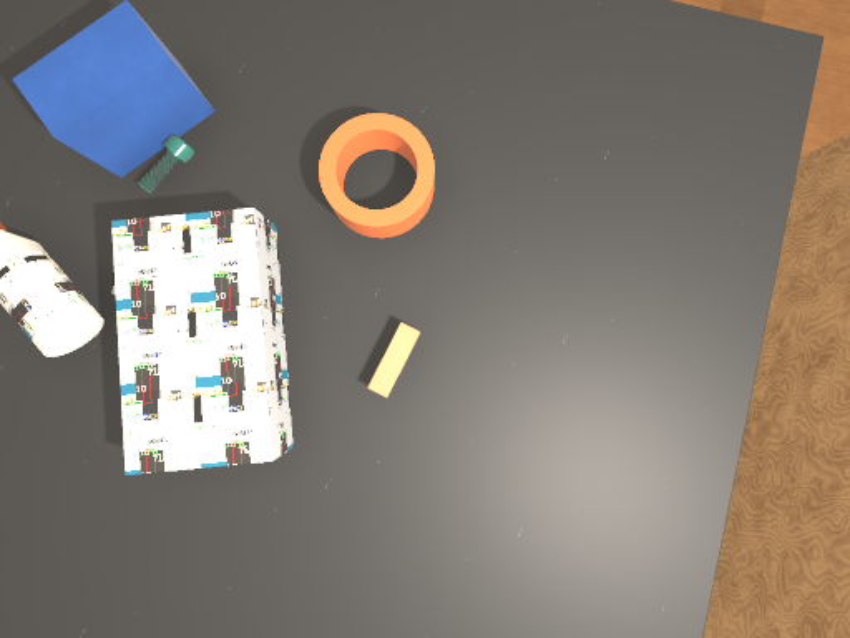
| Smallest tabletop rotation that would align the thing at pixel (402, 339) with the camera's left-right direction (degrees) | 63° |
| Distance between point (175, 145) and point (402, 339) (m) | 0.292 metres |
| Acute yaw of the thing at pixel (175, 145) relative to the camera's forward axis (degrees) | 41° |
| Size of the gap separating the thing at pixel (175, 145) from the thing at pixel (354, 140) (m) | 0.135 metres |
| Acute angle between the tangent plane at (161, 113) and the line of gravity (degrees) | 0° |
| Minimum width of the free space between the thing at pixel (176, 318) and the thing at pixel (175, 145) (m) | 0.043 metres |
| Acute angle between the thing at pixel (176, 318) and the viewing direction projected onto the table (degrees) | 4° |
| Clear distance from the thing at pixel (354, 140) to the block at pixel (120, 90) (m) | 0.133 metres |
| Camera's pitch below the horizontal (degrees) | 86° |
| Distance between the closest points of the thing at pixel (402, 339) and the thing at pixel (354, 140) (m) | 0.088 metres |
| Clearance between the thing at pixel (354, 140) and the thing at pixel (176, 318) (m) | 0.059 metres |
